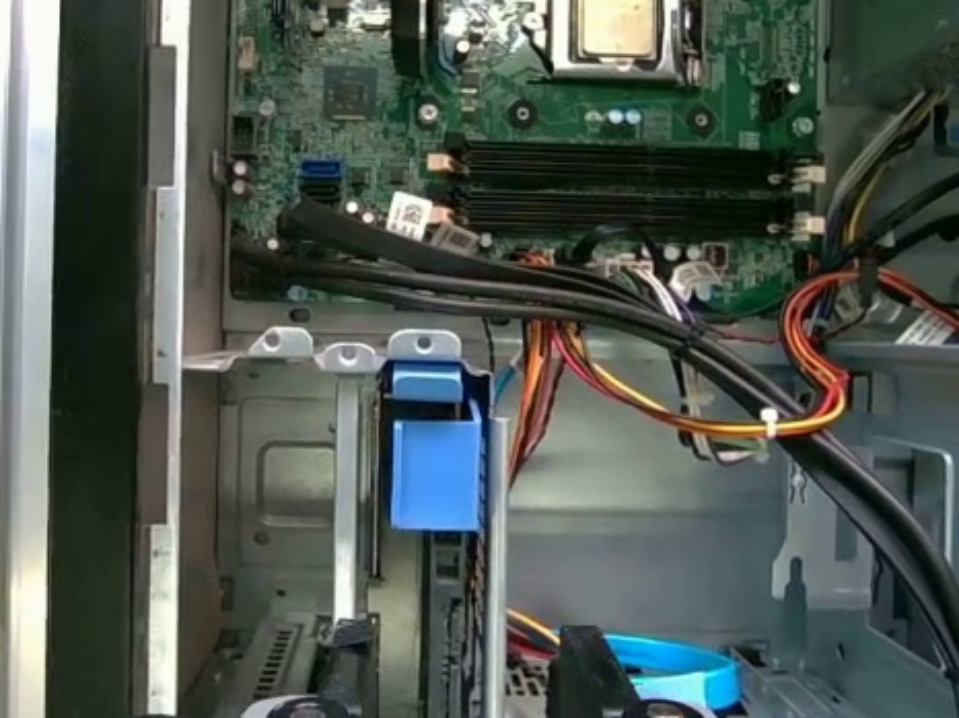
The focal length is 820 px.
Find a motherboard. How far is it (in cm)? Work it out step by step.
Location: (515, 40)
Edges: (233, 60), (815, 71)
Span in the image = √((815 − 233)² + (71 − 60)²) = 582 px
Actual span ≈ 24.3 cm
Distance from the camera = focal length × actual span ÷ span in the image = 820 × 24.3 ÷ 582 = 34.2 cm
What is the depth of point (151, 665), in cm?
18.2
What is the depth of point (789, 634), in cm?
34.9
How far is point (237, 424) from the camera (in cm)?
34.5
